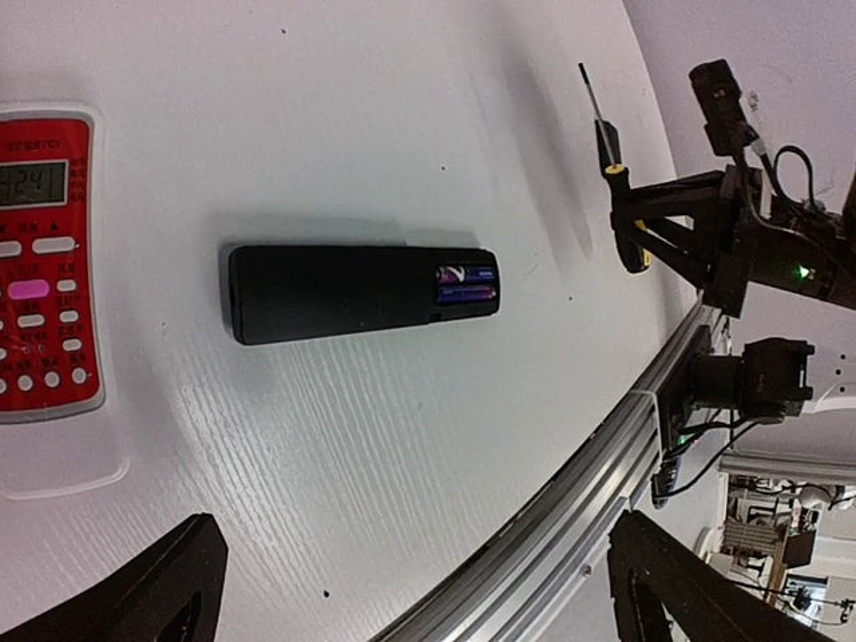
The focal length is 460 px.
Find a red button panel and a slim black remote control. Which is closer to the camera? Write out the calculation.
Red button panel: at (46, 281), depth ≈ 11.2 cm
Slim black remote control: at (360, 293), depth ≈ 19.4 cm
Depths: 11.2 < 19.4
Closer to the camera: red button panel
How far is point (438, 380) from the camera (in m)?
0.239
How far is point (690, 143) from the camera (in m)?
0.512
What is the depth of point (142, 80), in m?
0.144
